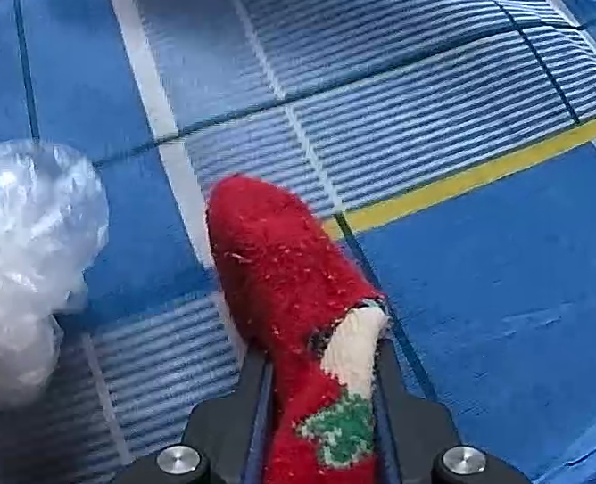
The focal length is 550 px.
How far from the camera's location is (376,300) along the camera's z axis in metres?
0.119

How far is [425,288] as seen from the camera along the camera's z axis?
0.490 ft

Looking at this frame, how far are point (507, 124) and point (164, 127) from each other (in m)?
0.113

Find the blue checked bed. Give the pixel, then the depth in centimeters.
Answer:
(509, 85), 18.0 centimeters

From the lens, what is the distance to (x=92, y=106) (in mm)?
170

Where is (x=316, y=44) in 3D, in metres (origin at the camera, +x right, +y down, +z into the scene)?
(0.006, -0.068, 0.181)

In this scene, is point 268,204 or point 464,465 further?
point 268,204

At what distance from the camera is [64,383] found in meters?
0.134

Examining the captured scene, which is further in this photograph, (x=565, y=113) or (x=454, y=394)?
(x=565, y=113)

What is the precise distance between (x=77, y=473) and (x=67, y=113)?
113mm

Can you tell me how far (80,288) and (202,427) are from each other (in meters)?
0.055

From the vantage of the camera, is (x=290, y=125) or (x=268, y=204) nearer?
(x=268, y=204)

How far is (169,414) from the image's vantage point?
13.3 cm

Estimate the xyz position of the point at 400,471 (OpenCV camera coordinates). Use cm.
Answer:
(1.6, 3.7, 8.1)

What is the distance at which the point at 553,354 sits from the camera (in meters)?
0.142

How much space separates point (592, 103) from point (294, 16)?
11.5 cm

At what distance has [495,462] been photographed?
0.081m

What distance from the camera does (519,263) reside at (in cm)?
15.3
